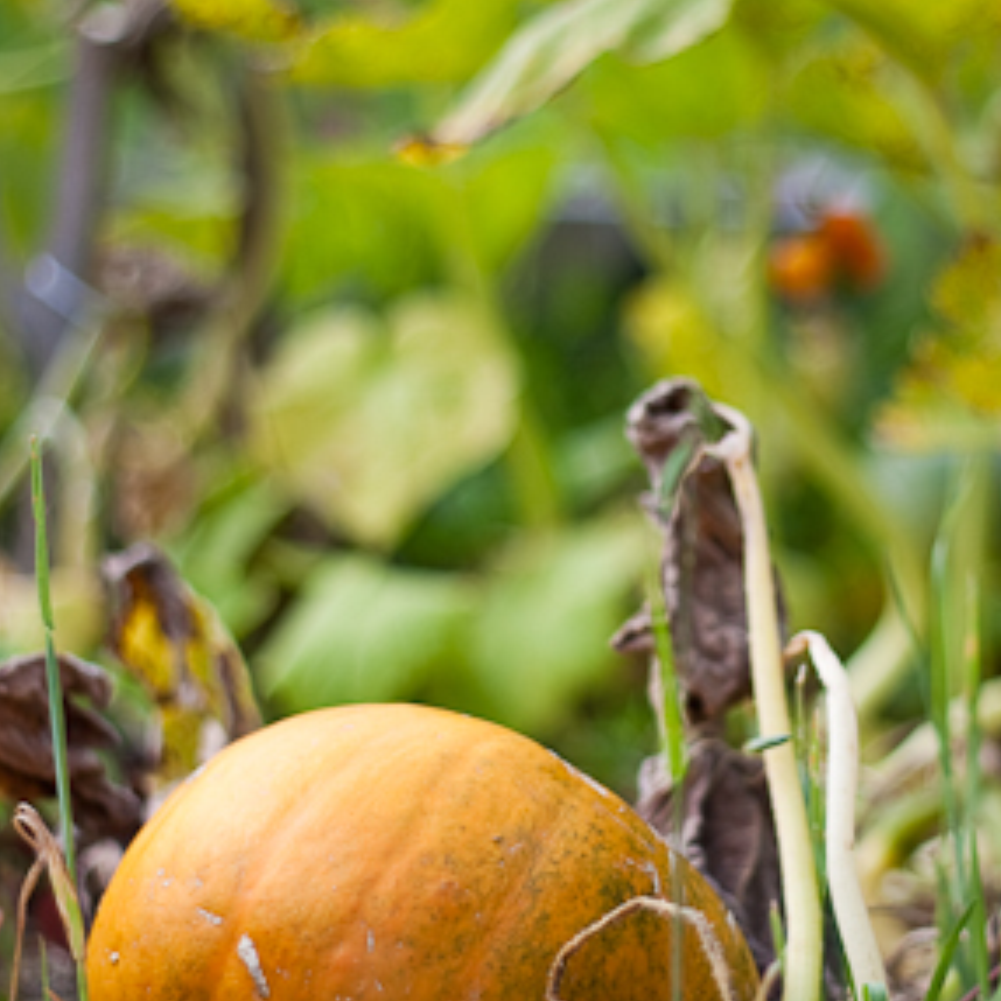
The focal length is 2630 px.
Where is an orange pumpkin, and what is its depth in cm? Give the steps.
Pixel: (393, 960)
Edge pixels: (85, 974), (729, 932)
Apparent size = sqrt((729 - 85)^2 + (974 - 932)^2) = 645 px
Real size: about 21.0 cm
Distance = focal length * real size / apparent size = 2630 * 21.0 / 645 = 85.6 cm
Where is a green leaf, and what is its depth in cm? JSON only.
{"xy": [607, 29], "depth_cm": 120.1}
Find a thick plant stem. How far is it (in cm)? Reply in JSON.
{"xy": [785, 841], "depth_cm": 87.7}
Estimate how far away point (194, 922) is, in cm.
85.3
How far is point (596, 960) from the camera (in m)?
0.865
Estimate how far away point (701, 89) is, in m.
1.577
